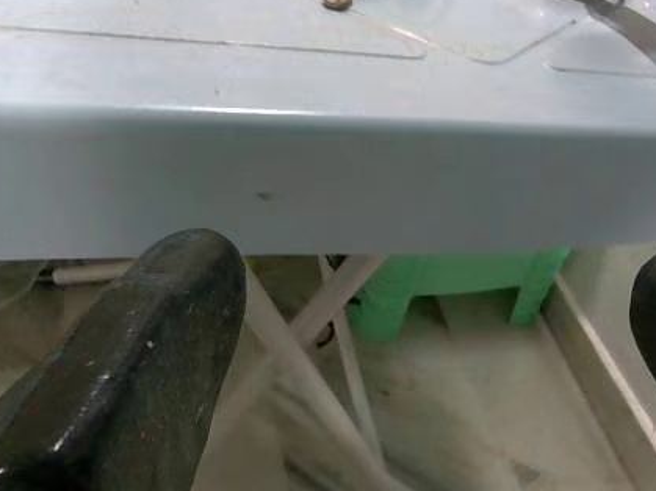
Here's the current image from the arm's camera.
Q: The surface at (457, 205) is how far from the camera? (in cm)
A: Roughly 16.9 cm.
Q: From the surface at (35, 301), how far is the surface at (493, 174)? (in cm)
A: That's roughly 94.9 cm.
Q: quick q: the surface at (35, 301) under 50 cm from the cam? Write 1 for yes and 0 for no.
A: 0
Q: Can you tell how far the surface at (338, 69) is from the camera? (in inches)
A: Depth: 6.3 in.
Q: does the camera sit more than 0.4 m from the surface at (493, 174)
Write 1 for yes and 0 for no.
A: 0
